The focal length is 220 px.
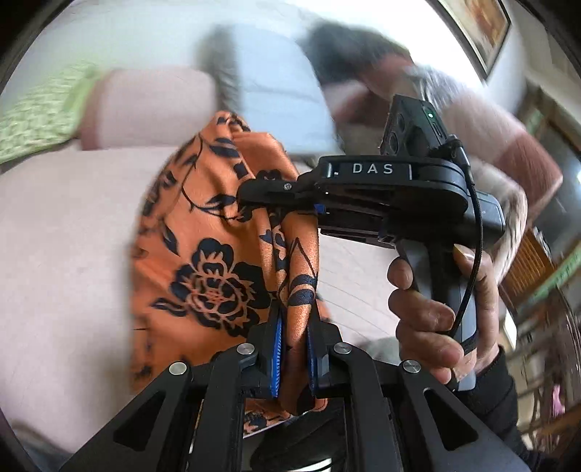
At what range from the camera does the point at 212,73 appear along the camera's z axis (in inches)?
20.71

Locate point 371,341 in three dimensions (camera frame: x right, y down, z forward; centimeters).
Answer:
(12.5, 15.2, 31.3)

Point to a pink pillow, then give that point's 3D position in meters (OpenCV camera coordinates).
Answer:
(153, 109), at (-0.414, -0.402, 0.495)

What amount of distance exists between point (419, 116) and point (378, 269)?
361 millimetres

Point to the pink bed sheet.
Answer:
(65, 254)

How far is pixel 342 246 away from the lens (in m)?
0.442

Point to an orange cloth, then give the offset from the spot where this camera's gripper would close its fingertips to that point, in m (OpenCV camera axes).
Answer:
[203,254], offset (-0.053, -0.028, 0.000)

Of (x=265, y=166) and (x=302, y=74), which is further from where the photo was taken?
(x=302, y=74)

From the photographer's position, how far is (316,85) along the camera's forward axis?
64.2 centimetres

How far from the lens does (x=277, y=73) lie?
0.557 metres

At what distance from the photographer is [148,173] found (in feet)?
1.344

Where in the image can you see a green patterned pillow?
(40, 116)

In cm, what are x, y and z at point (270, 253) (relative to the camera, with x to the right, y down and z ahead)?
(-1.0, 0.5, 11.4)

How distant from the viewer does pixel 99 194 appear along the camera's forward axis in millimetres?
314

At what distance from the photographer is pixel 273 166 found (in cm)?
14.0

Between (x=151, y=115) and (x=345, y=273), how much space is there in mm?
686

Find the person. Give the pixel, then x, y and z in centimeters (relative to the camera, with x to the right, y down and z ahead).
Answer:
(426, 321), at (7.3, 4.2, 10.1)

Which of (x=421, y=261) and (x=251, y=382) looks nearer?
(x=251, y=382)

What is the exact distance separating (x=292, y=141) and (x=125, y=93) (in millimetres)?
557

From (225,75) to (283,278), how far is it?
66.4cm

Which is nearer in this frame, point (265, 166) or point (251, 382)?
point (251, 382)

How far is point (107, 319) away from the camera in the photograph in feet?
0.655
